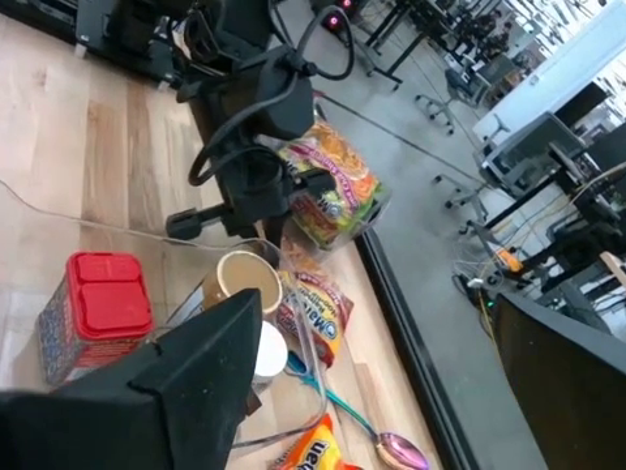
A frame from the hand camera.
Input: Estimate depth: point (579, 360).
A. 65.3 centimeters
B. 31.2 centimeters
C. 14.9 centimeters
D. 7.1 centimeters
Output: D. 7.1 centimeters
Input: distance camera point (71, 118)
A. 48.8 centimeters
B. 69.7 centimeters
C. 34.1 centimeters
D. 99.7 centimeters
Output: A. 48.8 centimeters
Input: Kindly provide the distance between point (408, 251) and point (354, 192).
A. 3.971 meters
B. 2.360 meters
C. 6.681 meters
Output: B. 2.360 meters
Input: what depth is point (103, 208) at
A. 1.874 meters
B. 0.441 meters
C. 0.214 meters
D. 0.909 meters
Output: B. 0.441 meters
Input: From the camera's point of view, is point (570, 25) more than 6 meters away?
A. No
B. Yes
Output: A. No
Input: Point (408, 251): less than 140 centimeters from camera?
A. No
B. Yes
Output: A. No
